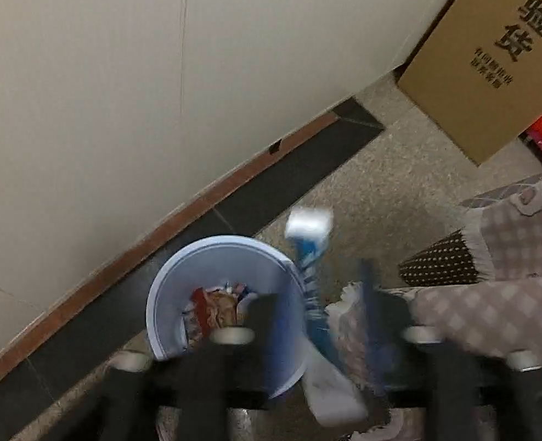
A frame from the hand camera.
Question: How far is the surface at (x=108, y=289) from me, looking through this camera in mm? Format: JSON
Answer: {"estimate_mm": 687}

Question: How far is the surface at (x=408, y=329) from me, looking through this camera in mm? Format: JSON
Answer: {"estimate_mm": 82}

Question: How far is the surface at (x=450, y=350) from me, looking through this camera in mm? Format: JSON
Answer: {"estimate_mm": 70}

Question: How far is the surface at (x=436, y=352) from me, looking through this camera in mm? Format: JSON
Answer: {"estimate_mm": 70}

